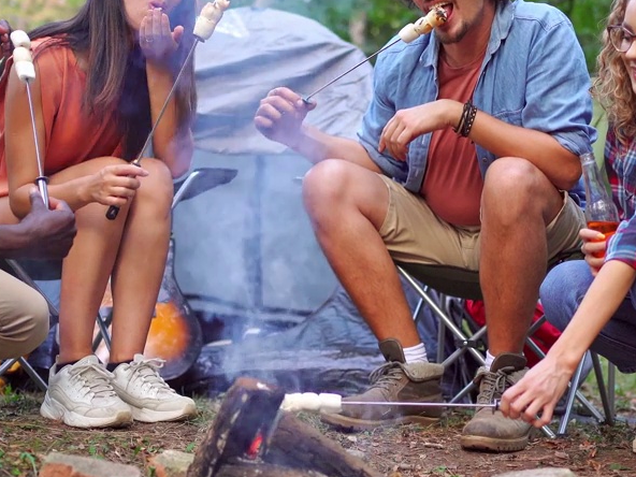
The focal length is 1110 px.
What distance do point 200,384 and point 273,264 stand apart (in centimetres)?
96

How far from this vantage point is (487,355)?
322 centimetres

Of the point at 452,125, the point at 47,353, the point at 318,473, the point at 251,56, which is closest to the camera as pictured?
the point at 318,473

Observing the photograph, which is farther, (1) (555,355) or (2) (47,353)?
(2) (47,353)

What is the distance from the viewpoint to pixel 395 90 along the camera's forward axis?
3.58 metres

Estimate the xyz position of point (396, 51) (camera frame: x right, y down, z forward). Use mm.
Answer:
(255, -605, 3553)

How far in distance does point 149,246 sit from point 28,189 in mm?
362

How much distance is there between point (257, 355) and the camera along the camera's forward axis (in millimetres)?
3957

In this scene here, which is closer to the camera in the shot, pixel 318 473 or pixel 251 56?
pixel 318 473

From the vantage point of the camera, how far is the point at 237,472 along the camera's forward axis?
2.30 m

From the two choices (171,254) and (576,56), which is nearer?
(576,56)

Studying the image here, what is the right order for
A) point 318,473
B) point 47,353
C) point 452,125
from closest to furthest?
point 318,473
point 452,125
point 47,353

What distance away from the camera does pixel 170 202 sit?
3168 mm

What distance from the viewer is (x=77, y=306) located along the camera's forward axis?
3.03 meters

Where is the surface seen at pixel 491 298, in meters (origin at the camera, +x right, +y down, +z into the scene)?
(0.49, 0.17, 3.13)

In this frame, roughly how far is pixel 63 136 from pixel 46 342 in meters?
0.85

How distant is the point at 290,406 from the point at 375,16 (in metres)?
9.41

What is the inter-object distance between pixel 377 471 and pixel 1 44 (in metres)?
1.54

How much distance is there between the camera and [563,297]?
2853 millimetres

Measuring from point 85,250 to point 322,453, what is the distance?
98 cm

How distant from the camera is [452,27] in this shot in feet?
11.0

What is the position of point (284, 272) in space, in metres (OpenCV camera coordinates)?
(-0.14, 0.14, 4.66)

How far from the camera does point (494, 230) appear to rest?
3.07m
